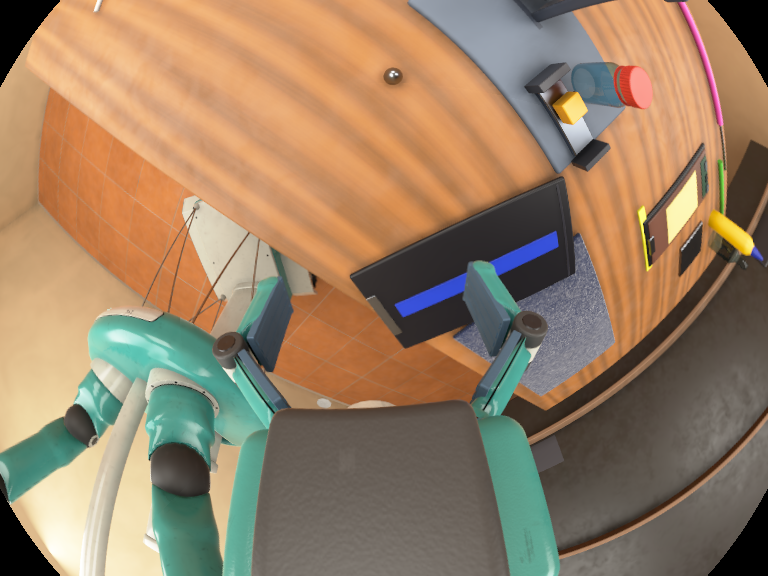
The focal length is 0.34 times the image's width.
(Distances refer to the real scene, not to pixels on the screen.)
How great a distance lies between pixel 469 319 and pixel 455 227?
150 mm

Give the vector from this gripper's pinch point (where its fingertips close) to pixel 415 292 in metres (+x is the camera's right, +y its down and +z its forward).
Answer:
(0.045, 0.007, 0.201)

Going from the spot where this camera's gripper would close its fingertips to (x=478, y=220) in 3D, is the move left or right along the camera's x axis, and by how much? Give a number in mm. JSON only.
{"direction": "right", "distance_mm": 112}

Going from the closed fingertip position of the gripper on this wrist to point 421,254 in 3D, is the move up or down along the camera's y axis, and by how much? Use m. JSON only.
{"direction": "up", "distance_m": 0.039}

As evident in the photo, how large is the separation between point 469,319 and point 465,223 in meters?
0.15

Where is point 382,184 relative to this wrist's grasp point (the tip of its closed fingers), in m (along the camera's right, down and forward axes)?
(0.003, -0.109, 0.125)

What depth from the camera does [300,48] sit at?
6.53 inches

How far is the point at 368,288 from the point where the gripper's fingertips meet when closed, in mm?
196

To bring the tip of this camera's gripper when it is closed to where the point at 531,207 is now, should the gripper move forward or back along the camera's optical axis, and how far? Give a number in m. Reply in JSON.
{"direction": "forward", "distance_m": 0.131}

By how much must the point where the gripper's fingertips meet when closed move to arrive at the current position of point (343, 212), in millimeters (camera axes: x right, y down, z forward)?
(-41, -83, 142)

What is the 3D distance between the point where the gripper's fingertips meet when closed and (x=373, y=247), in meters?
0.18

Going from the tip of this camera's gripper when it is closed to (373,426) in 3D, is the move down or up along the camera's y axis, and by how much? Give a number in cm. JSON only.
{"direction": "down", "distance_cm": 2.0}

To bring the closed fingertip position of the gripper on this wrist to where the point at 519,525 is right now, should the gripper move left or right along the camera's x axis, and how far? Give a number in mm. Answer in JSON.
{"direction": "right", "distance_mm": 30}

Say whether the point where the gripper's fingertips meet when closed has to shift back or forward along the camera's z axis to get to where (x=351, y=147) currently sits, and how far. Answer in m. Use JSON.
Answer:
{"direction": "forward", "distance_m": 0.099}

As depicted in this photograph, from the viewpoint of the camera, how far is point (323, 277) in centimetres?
32.9

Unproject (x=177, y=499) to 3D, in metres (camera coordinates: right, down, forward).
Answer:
(-0.287, 0.294, 0.193)

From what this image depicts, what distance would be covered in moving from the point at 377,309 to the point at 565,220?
0.923 feet

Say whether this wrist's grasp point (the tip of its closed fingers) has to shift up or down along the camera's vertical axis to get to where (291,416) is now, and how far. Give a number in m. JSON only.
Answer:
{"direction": "down", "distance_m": 0.020}

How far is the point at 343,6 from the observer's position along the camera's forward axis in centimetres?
14.1

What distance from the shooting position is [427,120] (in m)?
0.22
